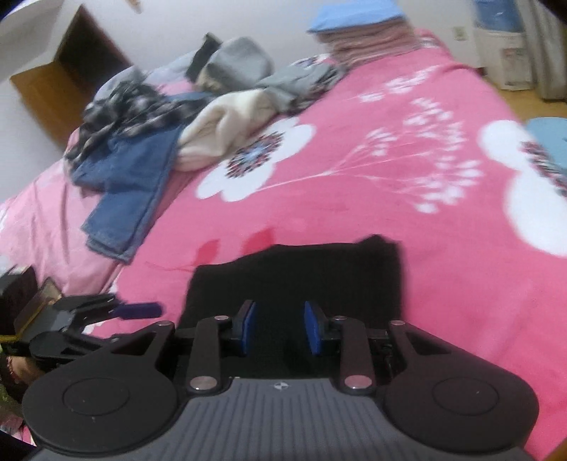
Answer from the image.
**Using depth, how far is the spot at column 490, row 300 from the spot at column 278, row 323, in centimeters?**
14.6 cm

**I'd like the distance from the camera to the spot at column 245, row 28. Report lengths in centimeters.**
124.2 cm

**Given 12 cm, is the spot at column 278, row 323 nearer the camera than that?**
no

